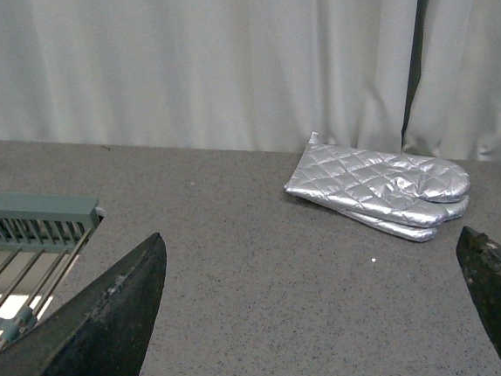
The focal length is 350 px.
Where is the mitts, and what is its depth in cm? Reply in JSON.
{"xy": [385, 187], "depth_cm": 51.0}
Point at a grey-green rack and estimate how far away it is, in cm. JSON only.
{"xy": [39, 225], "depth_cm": 48.9}
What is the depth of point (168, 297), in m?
0.385
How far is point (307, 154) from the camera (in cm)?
57.6
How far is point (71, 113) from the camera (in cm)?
63.7
